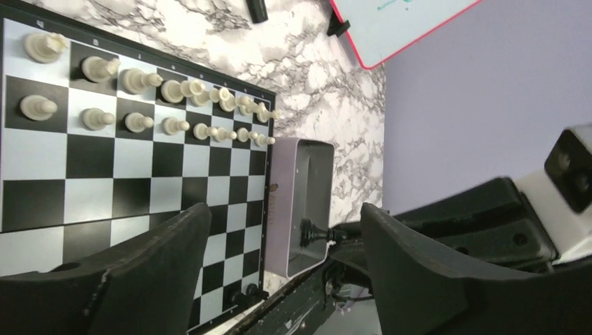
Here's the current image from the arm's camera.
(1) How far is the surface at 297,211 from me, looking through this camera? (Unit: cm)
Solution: about 48.7 centimetres
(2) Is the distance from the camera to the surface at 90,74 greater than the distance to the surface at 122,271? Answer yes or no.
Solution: yes
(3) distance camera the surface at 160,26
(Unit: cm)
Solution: about 27.2 centimetres
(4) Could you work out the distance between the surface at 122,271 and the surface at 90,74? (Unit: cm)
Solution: about 19.4 centimetres
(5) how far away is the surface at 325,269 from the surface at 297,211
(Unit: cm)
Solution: about 17.8 centimetres
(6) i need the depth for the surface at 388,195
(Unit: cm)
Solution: about 91.2 centimetres
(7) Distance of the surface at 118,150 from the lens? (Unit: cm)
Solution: about 23.5 centimetres
